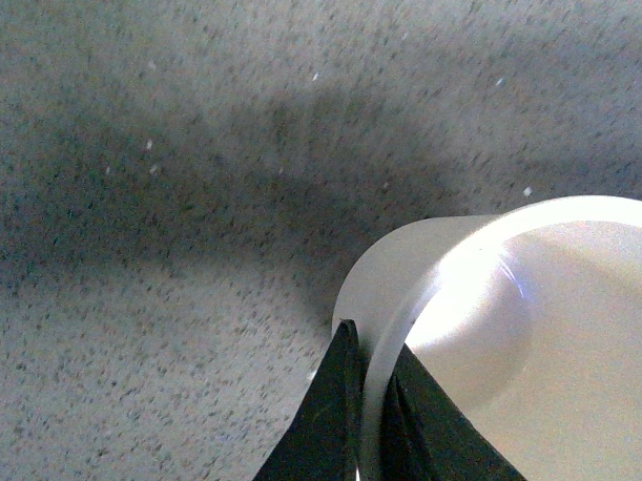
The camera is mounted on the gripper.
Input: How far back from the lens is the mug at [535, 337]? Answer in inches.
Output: Estimated at 6.4 inches.
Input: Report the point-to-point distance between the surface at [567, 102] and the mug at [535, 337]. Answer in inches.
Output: Best guess: 5.1 inches.
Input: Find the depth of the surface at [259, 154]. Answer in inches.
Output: Looks like 7.7 inches.
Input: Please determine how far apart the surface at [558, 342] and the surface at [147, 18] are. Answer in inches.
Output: It's about 8.9 inches.
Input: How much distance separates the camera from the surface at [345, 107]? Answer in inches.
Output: That's 8.0 inches.
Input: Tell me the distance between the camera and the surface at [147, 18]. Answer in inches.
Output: Depth: 7.8 inches.
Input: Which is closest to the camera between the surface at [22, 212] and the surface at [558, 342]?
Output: The surface at [558, 342] is nearer the lens.
